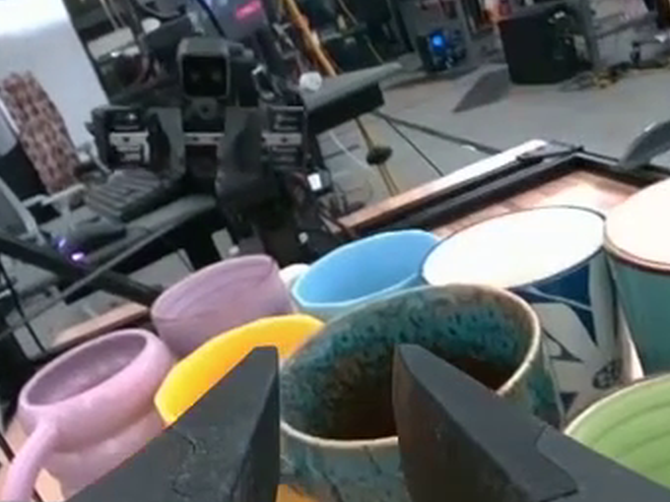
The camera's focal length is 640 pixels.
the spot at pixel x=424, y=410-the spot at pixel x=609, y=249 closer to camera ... The spot at pixel x=424, y=410
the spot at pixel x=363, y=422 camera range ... 0.27 metres
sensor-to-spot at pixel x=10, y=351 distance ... 0.71 metres
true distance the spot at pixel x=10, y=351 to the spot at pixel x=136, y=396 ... 0.48 metres
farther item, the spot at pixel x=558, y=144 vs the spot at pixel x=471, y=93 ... The spot at pixel x=471, y=93
